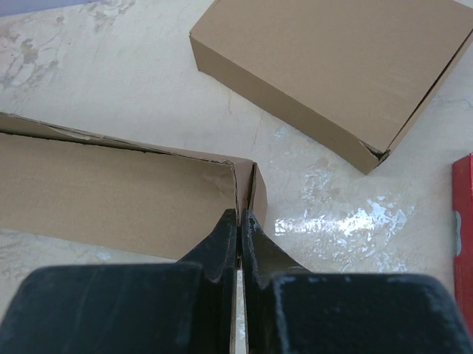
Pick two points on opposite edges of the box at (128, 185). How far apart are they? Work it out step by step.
Actual size ≈ 6.9 cm
Opposite edges: (117, 248), (136, 142)
Size in pixels = sqrt((136 - 117)^2 + (248 - 142)^2) = 108 px
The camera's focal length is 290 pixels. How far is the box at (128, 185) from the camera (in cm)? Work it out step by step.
Depth = focal length * actual size / size in pixels = 290 * 6.9 / 108 = 18.5 cm
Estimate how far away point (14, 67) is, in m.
0.45
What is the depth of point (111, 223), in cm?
18.7
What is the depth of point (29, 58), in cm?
44.5
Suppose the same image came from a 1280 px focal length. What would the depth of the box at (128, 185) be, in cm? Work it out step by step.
Depth = focal length * actual size / size in pixels = 1280 * 6.9 / 108 = 81.8 cm
